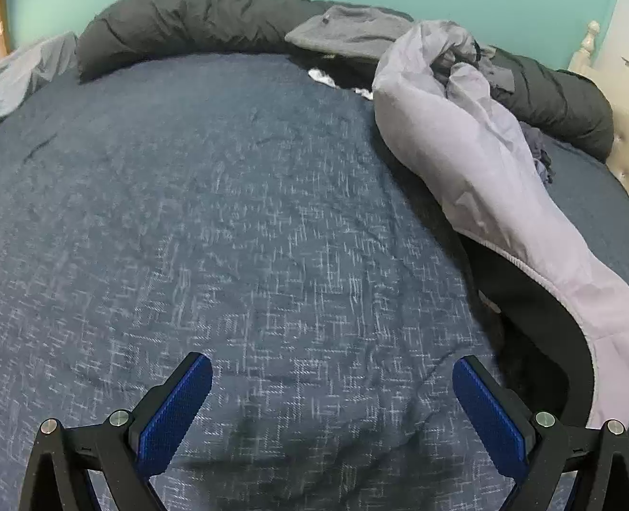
What's the distance from my viewpoint to the surface at (308, 257)? [mm]
roughly 254 millimeters
So how far away from us is the surface at (284, 195) in this picture? [mm]
roughly 297 millimeters
Depth to the surface at (463, 199), please. [mm]
roughly 238 millimeters
Nearer to camera: the bed at (235, 229), or the surface at (204, 349)?
the surface at (204, 349)
